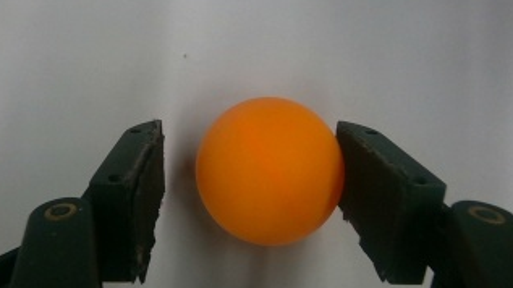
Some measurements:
**How much jaw opening does the orange ball located at x=269, y=170 require in centimeters? Reply in plain English.**
Close to 3.4 cm.

**How far is the orange ball located at x=269, y=170 from where the picture was taken in centimeters? Reply in plain English.**
8.7 cm or so.

